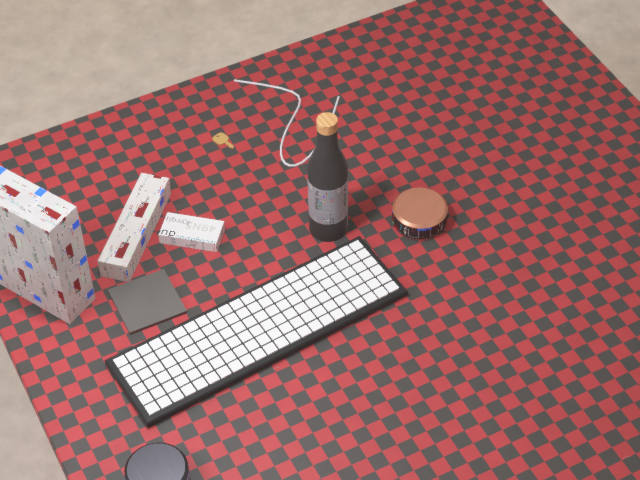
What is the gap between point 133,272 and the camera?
217.6 cm

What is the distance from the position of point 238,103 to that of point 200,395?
23.76 inches

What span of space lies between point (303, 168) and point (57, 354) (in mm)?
508

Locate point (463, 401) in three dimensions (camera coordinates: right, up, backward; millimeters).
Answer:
(200, -225, -2017)

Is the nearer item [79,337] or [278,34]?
[79,337]

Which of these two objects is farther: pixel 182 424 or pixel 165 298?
pixel 165 298

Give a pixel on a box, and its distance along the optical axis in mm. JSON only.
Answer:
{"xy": [134, 227], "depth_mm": 2190}

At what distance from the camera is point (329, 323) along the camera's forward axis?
2090 millimetres

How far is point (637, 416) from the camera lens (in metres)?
1.997

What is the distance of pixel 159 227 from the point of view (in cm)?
223.9

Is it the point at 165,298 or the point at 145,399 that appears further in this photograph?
the point at 165,298

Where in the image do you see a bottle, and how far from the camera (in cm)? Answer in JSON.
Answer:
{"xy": [327, 183], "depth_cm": 211.7}

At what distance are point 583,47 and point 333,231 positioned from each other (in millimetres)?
620

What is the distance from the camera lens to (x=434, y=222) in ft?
7.193

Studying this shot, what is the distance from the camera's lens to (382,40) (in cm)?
252.0

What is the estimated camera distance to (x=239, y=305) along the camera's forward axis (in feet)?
6.933

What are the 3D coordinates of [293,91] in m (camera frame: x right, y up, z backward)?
(-0.045, 0.250, -2.432)

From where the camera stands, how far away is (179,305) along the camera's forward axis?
2.128 meters

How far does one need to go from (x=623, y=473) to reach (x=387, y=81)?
829mm
